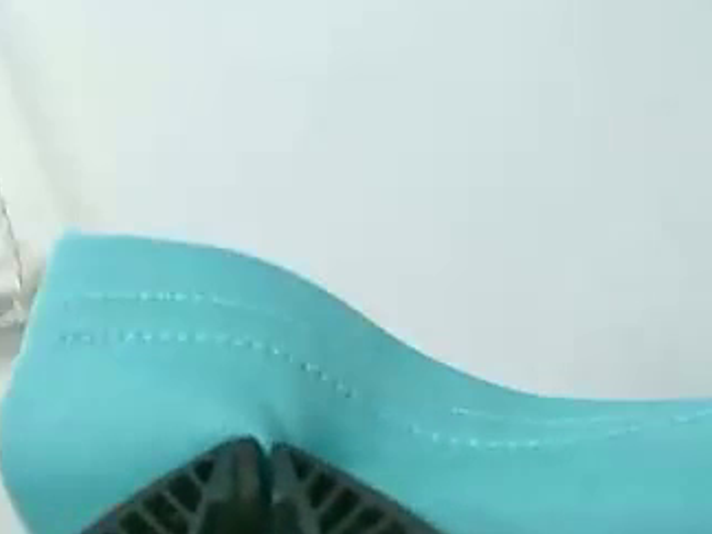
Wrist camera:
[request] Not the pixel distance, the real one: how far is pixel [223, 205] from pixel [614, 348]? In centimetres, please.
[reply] 24.0 centimetres
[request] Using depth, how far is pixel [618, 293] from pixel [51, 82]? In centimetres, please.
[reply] 34.4 centimetres
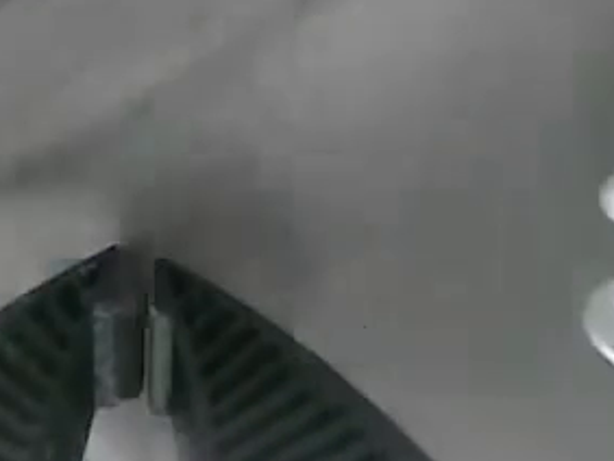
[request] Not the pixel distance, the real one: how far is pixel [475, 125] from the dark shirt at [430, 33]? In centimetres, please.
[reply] 1.4 centimetres
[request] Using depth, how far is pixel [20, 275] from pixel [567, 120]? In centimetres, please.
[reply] 7.9 centimetres
